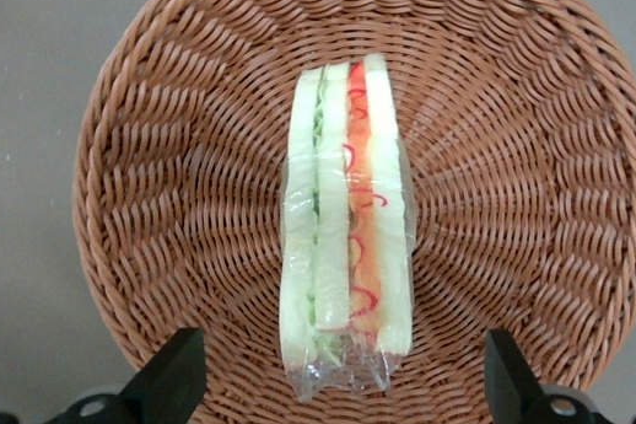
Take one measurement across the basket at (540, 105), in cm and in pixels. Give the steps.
Physical size ≈ 29.0 cm
Opposite edges: (117, 343), (612, 39)
Size in the image = √((612 − 117)² + (343 − 39)²) = 581 px
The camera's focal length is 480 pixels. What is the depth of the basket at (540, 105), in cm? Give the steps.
Distance from the camera = focal length × physical size / size in the image = 480 × 29.0 / 581 = 24.0 cm
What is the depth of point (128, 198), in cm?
25.1
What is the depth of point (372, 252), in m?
0.182
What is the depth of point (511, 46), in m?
0.247
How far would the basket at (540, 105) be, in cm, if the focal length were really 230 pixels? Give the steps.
Distance from the camera = focal length × physical size / size in the image = 230 × 29.0 / 581 = 11.5 cm
